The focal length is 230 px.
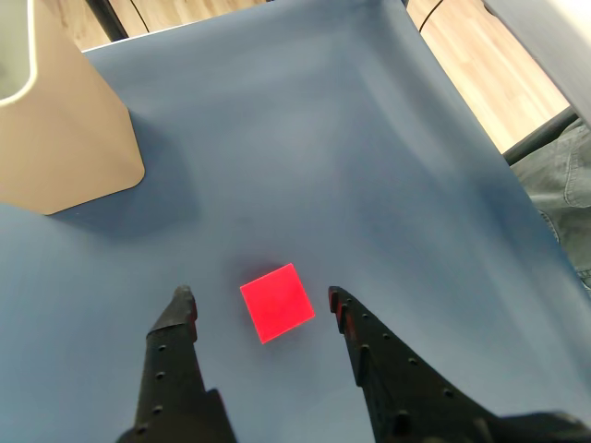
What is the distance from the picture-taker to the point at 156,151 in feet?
0.660

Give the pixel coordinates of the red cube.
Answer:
(277, 304)

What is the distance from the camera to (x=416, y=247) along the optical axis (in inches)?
7.61

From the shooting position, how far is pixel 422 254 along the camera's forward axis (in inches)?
7.57

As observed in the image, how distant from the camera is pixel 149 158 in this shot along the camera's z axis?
0.201 m

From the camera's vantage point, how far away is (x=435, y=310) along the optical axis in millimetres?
183

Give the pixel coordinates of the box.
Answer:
(64,129)

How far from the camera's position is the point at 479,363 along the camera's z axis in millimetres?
175

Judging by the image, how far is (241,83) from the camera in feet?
0.727
